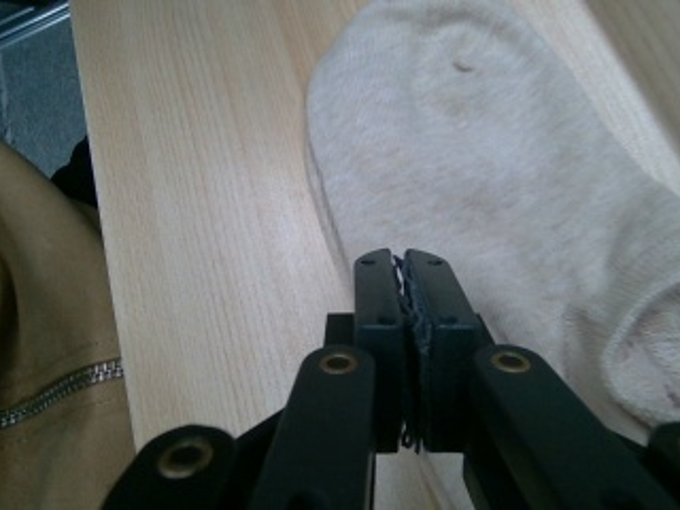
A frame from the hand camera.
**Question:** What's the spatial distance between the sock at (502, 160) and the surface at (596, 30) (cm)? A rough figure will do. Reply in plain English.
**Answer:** Best guess: 5 centimeters.

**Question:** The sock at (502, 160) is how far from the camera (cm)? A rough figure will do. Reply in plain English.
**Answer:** I'd say 13 centimeters.

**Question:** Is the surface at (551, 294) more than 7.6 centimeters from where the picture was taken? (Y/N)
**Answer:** Y

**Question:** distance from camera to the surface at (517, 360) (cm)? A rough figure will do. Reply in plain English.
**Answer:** Close to 6 centimeters.

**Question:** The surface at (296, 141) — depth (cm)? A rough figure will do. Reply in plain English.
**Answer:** 15 centimeters.

